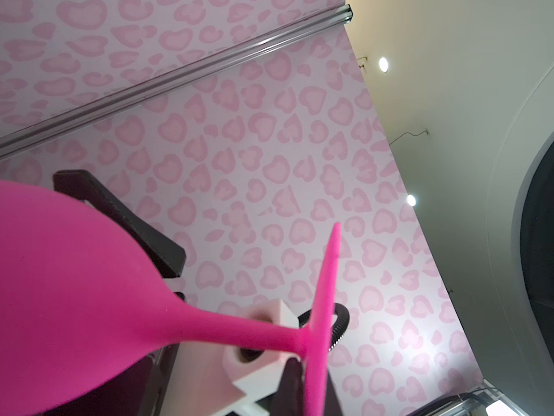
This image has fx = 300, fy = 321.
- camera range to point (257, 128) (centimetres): 79.4
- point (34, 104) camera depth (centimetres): 68.3
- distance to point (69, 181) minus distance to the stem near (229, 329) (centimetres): 5.1
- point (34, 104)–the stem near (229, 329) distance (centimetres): 80.8
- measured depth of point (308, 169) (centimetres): 79.8
